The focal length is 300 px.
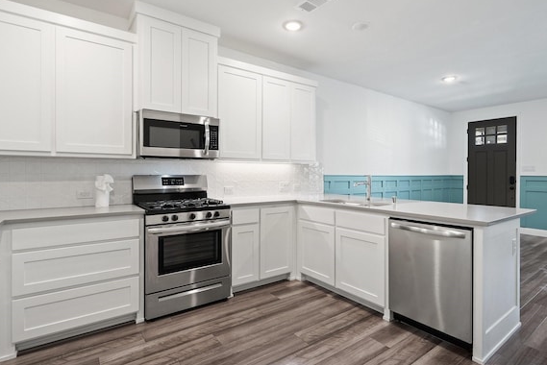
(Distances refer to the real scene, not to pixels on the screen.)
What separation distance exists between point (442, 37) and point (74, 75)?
3650 millimetres

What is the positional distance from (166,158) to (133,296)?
4.05 ft

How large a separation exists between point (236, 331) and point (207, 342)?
0.24 metres

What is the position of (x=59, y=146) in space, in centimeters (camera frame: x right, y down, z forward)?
(-169, -29, 241)

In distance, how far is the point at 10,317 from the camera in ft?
6.72

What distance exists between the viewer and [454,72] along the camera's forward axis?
4390 millimetres

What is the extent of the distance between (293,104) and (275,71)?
46 cm

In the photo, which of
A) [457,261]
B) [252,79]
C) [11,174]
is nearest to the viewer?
[457,261]

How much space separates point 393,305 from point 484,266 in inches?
32.2

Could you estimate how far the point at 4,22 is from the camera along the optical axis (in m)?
2.18

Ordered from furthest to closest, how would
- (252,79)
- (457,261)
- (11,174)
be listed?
(252,79) → (11,174) → (457,261)

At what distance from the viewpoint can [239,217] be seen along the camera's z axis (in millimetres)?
3092

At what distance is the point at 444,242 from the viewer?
2127 millimetres

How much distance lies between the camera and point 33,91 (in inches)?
90.7

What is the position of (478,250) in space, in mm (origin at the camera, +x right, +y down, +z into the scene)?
(1337, 441, 1963)

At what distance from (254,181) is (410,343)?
240 cm

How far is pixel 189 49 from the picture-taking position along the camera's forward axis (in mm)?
2917

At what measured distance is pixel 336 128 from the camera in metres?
4.78

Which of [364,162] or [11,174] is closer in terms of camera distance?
[11,174]

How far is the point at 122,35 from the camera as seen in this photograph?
2.62 m

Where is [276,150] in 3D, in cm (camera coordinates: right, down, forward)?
(4, -40, 370)

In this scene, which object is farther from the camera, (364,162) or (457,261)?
(364,162)

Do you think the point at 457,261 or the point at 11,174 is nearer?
the point at 457,261
